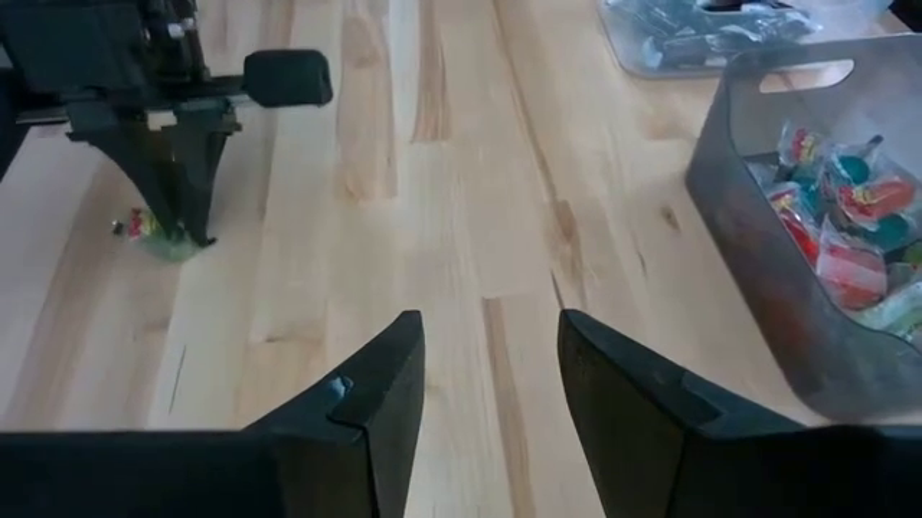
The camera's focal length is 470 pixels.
Measured against the claw, the grey basket located at (850, 366) lies right.
For the fingertips to be even with the grey basket located at (850, 366), the arm must advance 74 mm.
